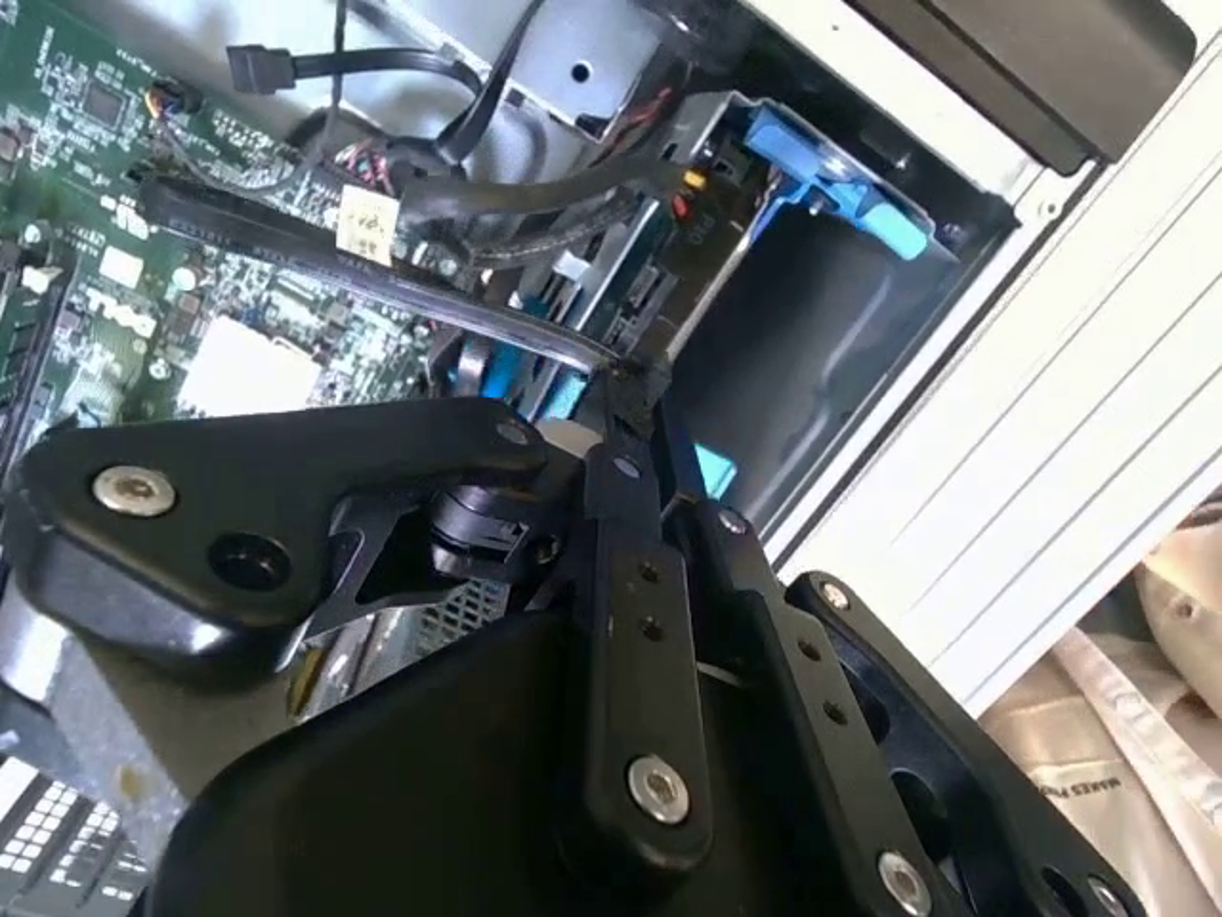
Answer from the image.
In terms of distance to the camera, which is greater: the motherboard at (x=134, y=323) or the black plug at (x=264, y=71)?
the motherboard

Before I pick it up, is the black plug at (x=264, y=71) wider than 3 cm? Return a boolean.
false

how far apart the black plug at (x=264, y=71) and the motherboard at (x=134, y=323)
around 12.0 cm

